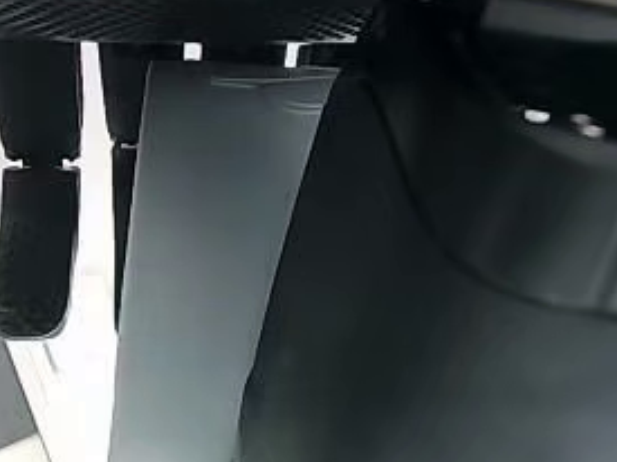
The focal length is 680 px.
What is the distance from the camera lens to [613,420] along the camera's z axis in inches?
2.73

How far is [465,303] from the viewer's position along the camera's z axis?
66 mm

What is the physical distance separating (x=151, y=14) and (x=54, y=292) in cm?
8.1

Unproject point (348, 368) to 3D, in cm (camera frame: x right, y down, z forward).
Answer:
(0.4, 1.4, 7.5)

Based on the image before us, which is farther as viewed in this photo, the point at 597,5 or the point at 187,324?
the point at 187,324

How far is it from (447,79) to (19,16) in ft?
0.181

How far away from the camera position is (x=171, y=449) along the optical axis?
0.361 ft

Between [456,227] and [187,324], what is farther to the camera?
[187,324]

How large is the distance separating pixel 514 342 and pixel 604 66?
0.085ft

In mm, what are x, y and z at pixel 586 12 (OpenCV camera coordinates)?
(23, -19, 59)

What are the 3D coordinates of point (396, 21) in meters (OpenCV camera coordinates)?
(0.008, -0.020, 0.065)

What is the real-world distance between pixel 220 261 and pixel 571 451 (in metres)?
0.051

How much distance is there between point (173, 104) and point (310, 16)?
0.029 metres

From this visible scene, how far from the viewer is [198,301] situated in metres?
0.103

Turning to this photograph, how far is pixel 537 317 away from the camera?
65 mm

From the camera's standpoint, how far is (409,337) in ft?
0.231

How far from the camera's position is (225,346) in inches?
4.12

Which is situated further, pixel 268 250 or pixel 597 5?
pixel 268 250

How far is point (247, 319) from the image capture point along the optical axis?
0.104 meters

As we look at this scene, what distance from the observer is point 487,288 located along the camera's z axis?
0.065 meters

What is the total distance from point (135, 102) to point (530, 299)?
0.071 meters
